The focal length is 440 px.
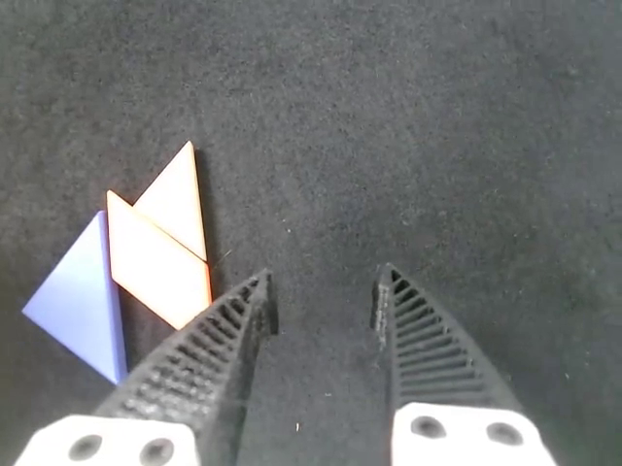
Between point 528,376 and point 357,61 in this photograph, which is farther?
point 357,61

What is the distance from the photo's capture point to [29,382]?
16.8cm

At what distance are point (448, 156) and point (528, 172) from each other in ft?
0.108

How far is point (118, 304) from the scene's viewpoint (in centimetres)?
17.0

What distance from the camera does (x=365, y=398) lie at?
0.547ft

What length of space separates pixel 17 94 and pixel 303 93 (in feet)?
0.403

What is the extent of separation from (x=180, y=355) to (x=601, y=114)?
193mm

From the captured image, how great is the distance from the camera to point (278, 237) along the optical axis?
0.178 m

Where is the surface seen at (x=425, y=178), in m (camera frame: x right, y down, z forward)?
(0.049, -0.020, 0.182)

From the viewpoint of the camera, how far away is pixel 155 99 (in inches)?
7.44

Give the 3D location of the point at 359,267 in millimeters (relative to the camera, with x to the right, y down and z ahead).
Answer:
(21, 16, 175)

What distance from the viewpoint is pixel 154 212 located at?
0.566ft

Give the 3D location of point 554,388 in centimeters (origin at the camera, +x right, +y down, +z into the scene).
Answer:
(9.4, 6.1, 16.7)

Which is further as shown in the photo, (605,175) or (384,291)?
(605,175)

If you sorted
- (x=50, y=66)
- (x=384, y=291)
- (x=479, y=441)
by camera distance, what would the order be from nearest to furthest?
1. (x=479, y=441)
2. (x=384, y=291)
3. (x=50, y=66)

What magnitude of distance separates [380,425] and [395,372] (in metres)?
0.087

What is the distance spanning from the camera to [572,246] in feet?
0.580

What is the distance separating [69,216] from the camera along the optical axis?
0.180 m

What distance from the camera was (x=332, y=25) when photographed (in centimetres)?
19.5

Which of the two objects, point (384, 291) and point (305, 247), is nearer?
point (384, 291)

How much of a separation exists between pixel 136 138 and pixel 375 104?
0.102m

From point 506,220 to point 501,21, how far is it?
89mm

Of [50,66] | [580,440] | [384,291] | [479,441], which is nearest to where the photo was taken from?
[479,441]
